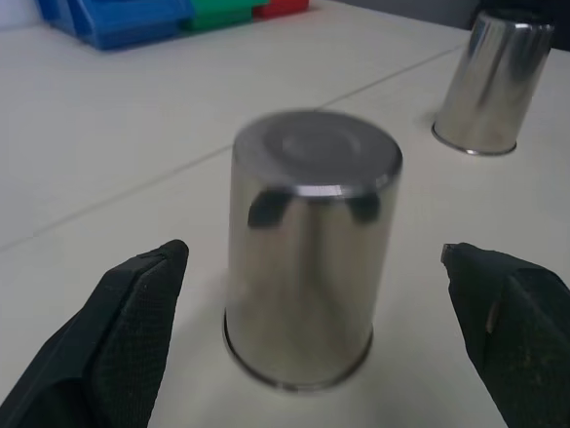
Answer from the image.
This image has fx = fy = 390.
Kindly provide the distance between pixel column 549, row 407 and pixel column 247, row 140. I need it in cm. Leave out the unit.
9.1
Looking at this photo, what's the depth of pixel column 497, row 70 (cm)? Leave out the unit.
24.2
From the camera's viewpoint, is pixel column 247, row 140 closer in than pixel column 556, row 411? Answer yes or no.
no
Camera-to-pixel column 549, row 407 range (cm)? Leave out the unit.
6.2
